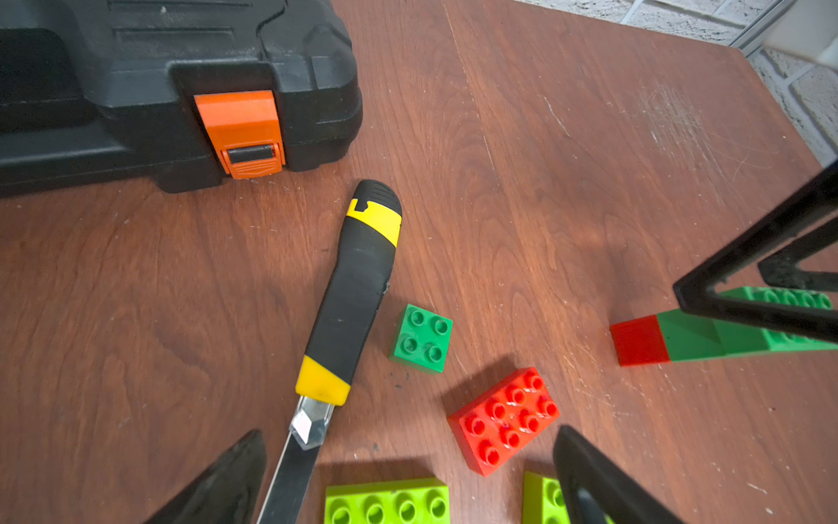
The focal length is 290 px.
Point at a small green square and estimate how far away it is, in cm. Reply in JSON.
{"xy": [422, 338], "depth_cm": 17.9}
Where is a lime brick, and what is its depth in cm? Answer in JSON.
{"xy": [388, 501], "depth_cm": 14.7}
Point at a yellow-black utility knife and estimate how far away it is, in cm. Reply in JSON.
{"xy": [358, 290], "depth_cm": 18.2}
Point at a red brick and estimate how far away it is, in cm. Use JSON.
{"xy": [503, 419], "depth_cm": 17.3}
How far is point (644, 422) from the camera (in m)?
0.22
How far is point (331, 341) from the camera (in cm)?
16.9
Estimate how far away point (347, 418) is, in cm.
17.2
